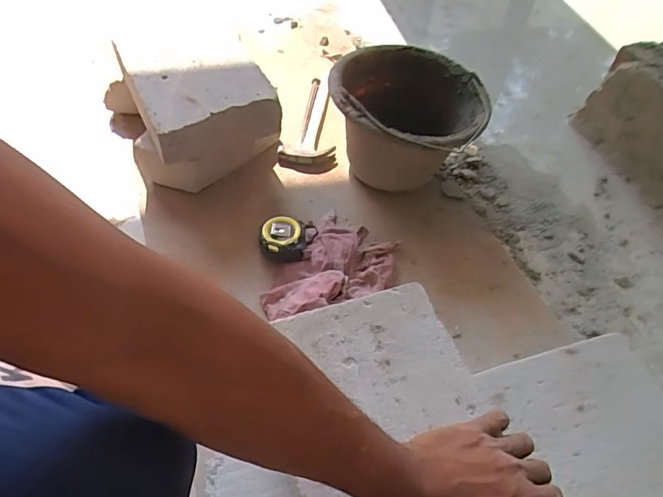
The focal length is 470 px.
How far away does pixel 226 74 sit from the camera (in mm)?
736

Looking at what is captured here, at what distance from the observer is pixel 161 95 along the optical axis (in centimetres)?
71.6

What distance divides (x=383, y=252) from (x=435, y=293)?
0.099m

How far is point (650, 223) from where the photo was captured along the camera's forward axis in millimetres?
819

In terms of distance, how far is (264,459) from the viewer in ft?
1.053

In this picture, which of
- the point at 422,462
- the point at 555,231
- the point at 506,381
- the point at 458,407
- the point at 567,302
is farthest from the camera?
the point at 555,231

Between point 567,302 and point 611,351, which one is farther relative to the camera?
point 567,302

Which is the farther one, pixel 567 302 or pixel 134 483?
pixel 567 302

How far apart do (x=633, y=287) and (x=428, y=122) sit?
0.419 m

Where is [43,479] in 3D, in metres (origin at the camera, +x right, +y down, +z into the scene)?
(-0.166, 0.133, 0.271)

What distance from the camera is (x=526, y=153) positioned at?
913mm

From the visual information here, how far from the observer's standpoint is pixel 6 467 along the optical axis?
268mm

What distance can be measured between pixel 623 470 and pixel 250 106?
65.7 cm

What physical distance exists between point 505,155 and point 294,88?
44.8cm

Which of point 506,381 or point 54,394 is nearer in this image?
point 54,394

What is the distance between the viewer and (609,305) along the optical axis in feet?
2.328

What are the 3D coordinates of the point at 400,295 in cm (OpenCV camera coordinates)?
(7.7, 5.3, 52.5)

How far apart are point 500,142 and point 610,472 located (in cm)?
62.1

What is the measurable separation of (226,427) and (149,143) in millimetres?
586

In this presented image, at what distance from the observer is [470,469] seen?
0.386 metres

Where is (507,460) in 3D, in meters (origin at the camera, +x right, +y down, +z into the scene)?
(0.147, 0.177, 0.392)

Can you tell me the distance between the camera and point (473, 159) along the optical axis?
86.2cm

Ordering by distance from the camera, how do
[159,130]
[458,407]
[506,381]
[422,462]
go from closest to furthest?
[422,462], [458,407], [506,381], [159,130]
